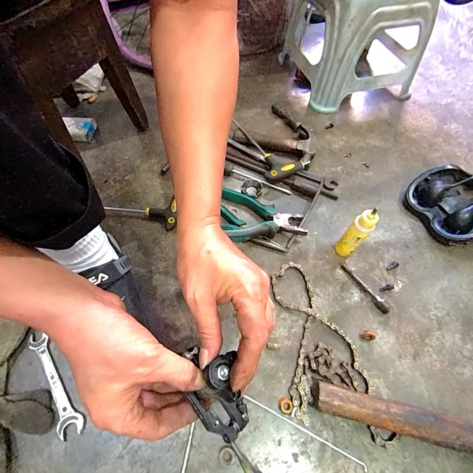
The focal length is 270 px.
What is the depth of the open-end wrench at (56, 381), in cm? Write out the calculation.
Edges: (31, 331), (66, 438)
True size across the line of sight ≈ 14.9 cm
Size in pixels = √((66 − 31)² + (438 − 331)²) = 113 px
Depth = focal length × true size / size in pixels = 270 × 14.9 / 113 = 35.6 cm
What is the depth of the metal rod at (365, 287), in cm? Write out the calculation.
Edges: (340, 264), (389, 312)
True size across the line of sight ≈ 10.8 cm
Size in pixels = √((389 − 340)² + (312 − 264)²) = 69 px
Depth = focal length × true size / size in pixels = 270 × 10.8 / 69 = 42.3 cm
